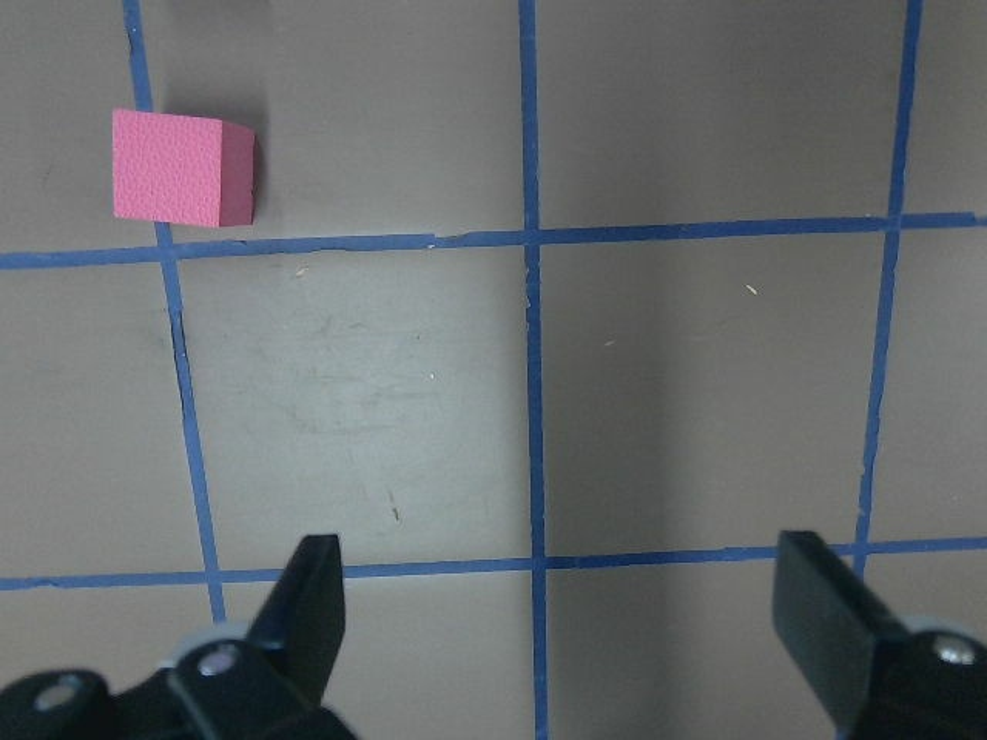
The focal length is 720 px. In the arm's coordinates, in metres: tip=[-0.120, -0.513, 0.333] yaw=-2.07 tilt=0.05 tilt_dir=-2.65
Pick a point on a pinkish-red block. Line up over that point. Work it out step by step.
Pinkish-red block: at (182, 168)
Spot straight below the gripper: (515, 310)
Gap right in the image ≈ -0.188 m
Gap up in the image ≈ 0.094 m
Image right, in the arm's axes = (cos(yaw), sin(yaw)) = (cos(-2.07), sin(-2.07)) = (-0.479, -0.878)
Image up, in the arm's axes = (-sin(yaw), cos(yaw)) = (0.878, -0.479)
Move = gap right × image right + gap up × image up = -0.188 × (-0.479, -0.878) + 0.094 × (0.878, -0.479) = (0.173, 0.120) m
New position = tip + move = (-0.120, -0.513) + (0.173, 0.120) = (0.053, -0.393) m
Distance to move = √(0.173² + 0.120²) = 0.211 m
Lined up before moving (within 0.02 m)? 0.211 ≥ 0.02, so no
